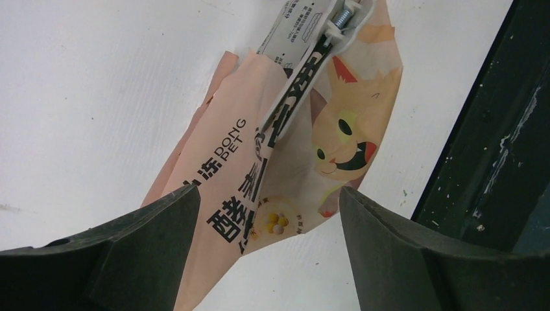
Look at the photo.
From the fingertips, the distance to the bag located at (281, 163) comes to 4.4 cm.
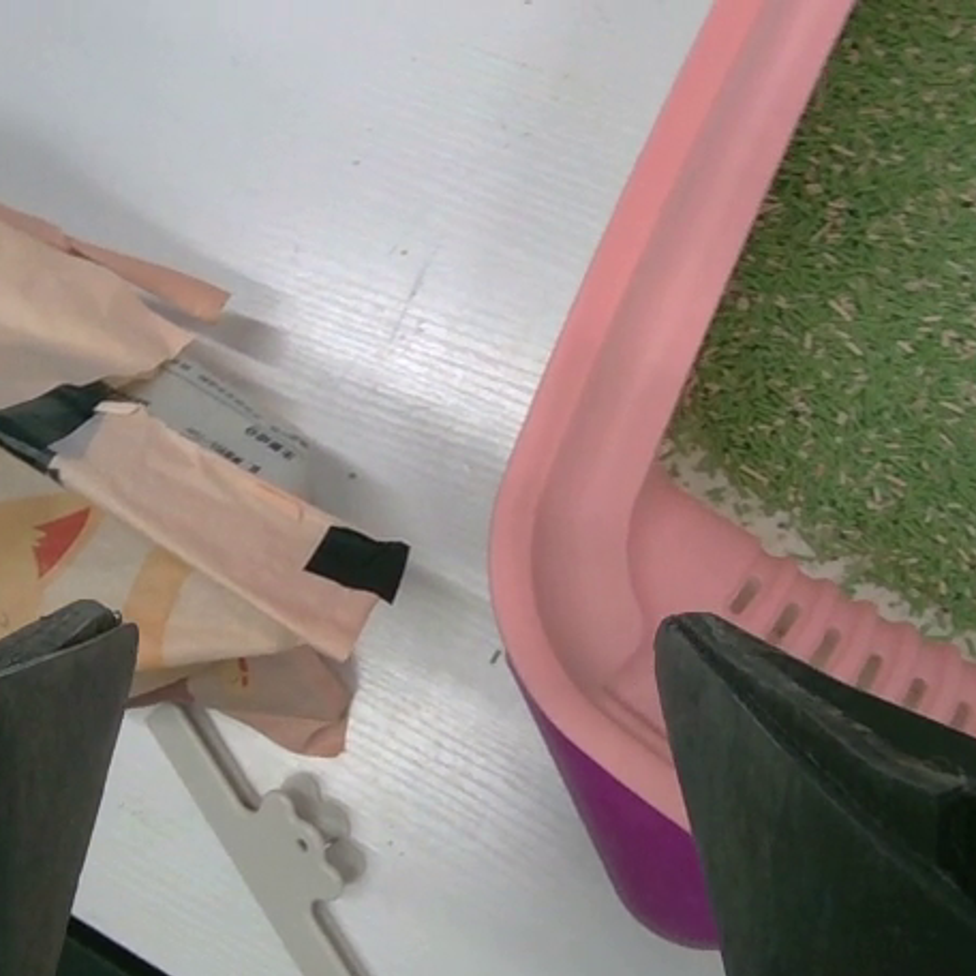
From the fingertips, the distance to the litter box located at (617, 555) comes to 10.8 cm.
